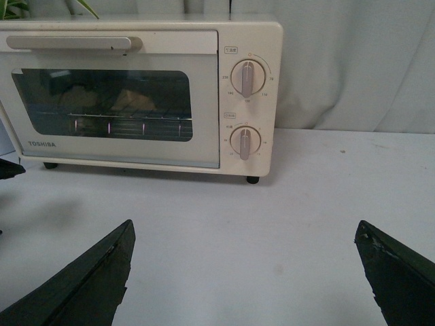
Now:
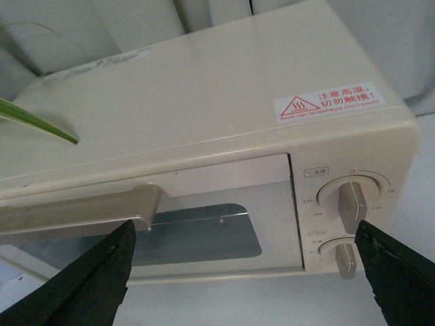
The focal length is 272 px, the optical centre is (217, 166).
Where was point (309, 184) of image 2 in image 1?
[227, 61]
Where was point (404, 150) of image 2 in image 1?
[275, 43]
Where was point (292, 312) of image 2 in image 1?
[203, 201]
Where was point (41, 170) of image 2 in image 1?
[71, 22]
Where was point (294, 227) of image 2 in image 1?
[216, 107]
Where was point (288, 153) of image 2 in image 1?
[217, 31]
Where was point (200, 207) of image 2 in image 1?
[161, 70]
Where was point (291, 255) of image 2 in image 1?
[212, 143]
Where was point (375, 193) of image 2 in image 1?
[262, 77]
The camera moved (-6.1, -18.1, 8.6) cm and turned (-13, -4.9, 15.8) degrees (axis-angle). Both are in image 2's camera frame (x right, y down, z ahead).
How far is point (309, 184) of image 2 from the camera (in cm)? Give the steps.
Match in image 1: (227, 61)
Lens distortion: small
Without the rotation = (227, 61) rotated by (13, 4.9, -15.8) degrees = (211, -20)
Parallax in y = -20 - 184 = -204 px
Pixels from centre = -20 - 166 = -186 px
Depth = (focal length * move down - pixels from centre * move ahead) / parallax = (272 * (-18.1) - (-186) * 8.6) / (-204) = (-4923.2 - (-1599.6)) / (-204) = -3323.6 / (-204) = 16.3 cm
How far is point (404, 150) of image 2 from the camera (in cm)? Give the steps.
Match in image 1: (275, 43)
Lens distortion: small
Without the rotation = (275, 43) rotated by (13, 4.9, -15.8) degrees = (259, -62)
Parallax in y = -62 - 150 = -212 px
Pixels from centre = -62 - 166 = -228 px
Depth = (focal length * move down - pixels from centre * move ahead) / parallax = (272 * (-18.1) - (-228) * 8.6) / (-212) = (-4923.2 - (-1960.8)) / (-212) = -2962.4 / (-212) = 14.0 cm
